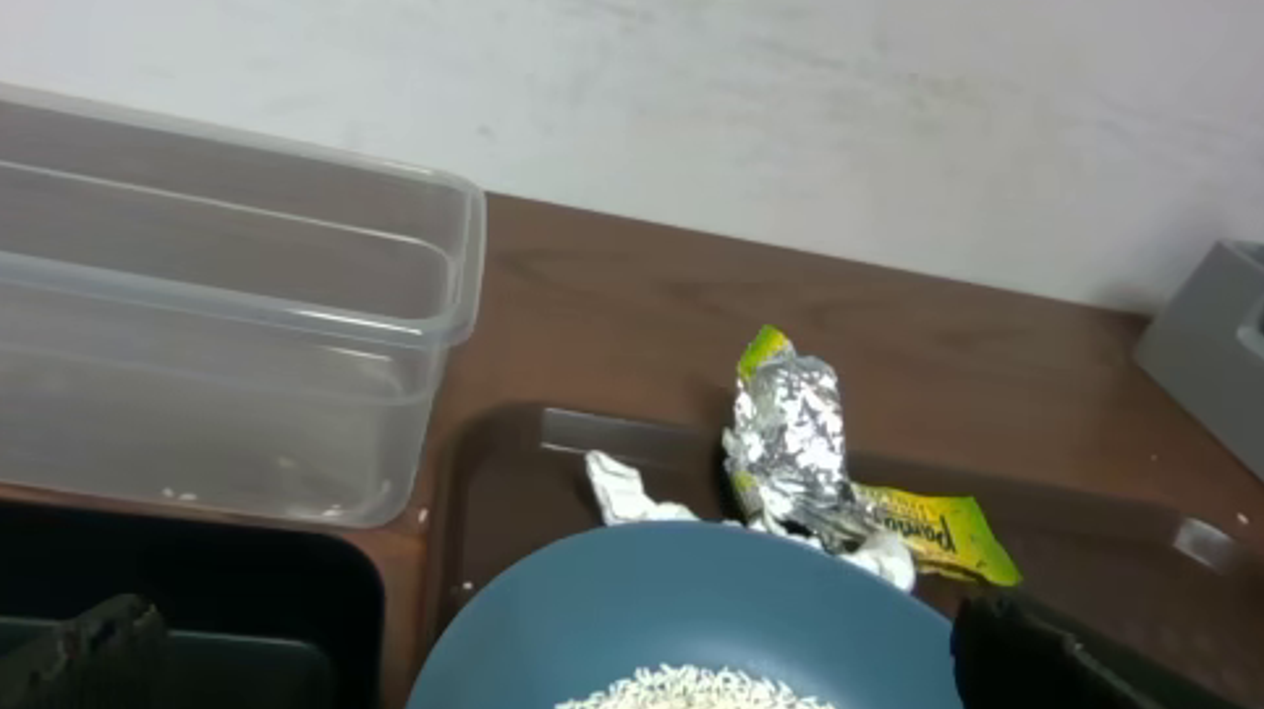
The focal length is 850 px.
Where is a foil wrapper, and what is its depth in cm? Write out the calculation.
Location: (789, 464)
Endpoints: (728, 461), (843, 427)
Size in pixels = sqrt((843 - 728)^2 + (461 - 427)^2) = 120 px
Actual size: about 5.3 cm
Depth = focal length * actual size / size in pixels = 850 * 5.3 / 120 = 37.5 cm
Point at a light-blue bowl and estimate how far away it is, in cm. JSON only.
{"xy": [632, 597], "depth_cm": 28.4}
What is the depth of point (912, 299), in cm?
63.0
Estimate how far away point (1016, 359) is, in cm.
58.5
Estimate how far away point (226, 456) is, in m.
0.30
